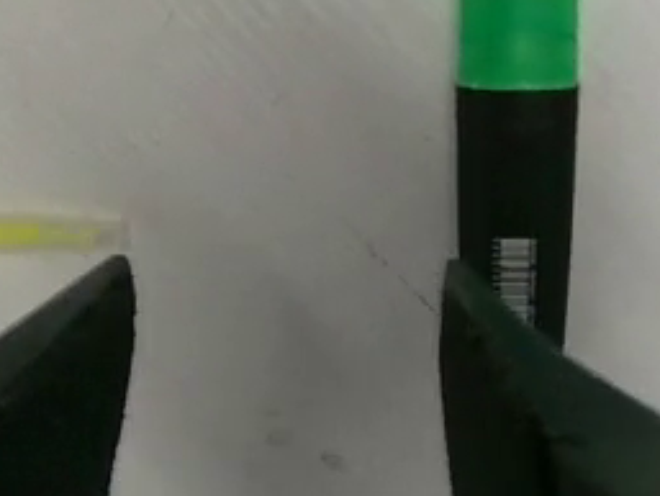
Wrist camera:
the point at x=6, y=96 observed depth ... 26 cm
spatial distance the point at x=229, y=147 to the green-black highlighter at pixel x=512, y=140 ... 7 cm
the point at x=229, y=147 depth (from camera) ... 25 cm
